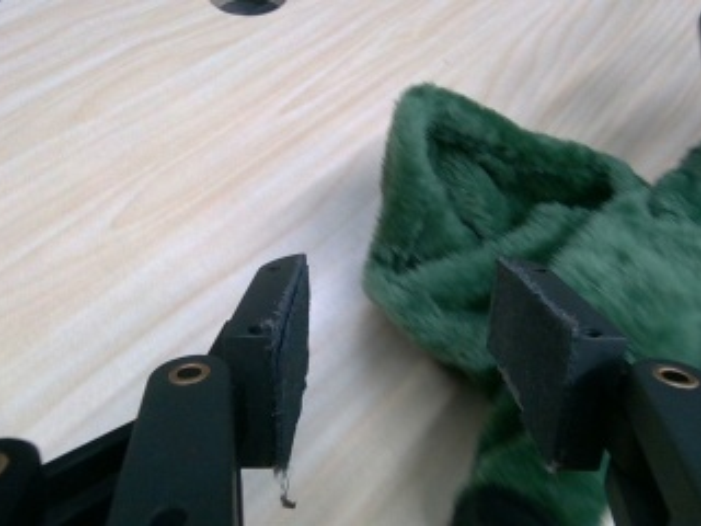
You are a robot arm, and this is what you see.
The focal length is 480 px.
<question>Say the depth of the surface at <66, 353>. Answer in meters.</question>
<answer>0.175 m.</answer>
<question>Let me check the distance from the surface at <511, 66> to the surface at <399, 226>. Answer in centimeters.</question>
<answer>17.7 cm.</answer>
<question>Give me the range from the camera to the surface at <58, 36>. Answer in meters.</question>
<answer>0.266 m.</answer>
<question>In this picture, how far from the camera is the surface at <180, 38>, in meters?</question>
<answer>0.272 m.</answer>
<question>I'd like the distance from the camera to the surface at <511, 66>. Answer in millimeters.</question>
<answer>281 mm.</answer>
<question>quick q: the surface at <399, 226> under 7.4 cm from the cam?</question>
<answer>No.</answer>
